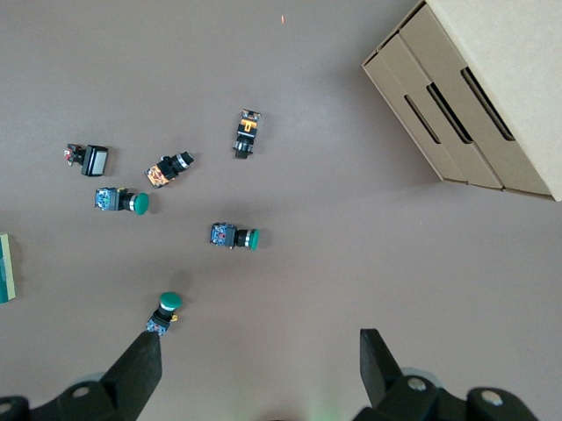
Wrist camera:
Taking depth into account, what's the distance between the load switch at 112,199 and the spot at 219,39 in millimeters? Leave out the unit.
313

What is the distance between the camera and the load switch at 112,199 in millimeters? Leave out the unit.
555

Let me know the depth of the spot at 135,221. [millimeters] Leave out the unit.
593

